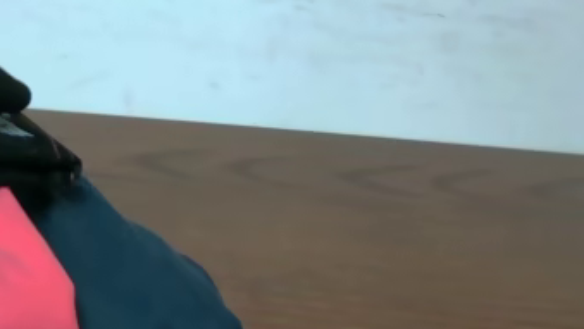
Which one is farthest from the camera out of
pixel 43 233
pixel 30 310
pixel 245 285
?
pixel 245 285

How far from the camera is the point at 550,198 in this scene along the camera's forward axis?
1.881 ft

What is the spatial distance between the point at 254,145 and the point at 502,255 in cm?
25.9

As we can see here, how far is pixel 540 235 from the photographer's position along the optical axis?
0.50 m

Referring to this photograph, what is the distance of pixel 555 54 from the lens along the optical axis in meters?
0.64

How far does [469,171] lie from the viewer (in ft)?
1.98

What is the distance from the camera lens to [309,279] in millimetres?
391

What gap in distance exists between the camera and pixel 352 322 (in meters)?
0.36

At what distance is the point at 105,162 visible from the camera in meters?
0.50

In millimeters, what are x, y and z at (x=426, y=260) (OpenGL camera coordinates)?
(104, -76, -438)

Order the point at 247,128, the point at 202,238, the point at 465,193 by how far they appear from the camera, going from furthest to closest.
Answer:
the point at 247,128
the point at 465,193
the point at 202,238

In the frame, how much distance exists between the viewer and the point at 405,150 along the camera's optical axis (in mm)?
625

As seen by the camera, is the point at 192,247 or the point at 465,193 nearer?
the point at 192,247

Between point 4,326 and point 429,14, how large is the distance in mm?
515

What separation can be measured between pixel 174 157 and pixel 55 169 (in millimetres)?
239

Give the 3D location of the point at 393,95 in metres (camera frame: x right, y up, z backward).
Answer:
(0.110, 0.074, -0.630)

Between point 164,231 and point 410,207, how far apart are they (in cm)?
22.5

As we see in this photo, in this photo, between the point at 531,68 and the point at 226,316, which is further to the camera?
the point at 531,68

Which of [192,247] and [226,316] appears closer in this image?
[226,316]

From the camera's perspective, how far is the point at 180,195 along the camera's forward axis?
46.8cm

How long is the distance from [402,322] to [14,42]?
450 mm

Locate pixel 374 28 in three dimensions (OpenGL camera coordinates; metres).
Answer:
(0.084, 0.138, -0.595)

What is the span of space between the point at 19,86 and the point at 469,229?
0.37 metres
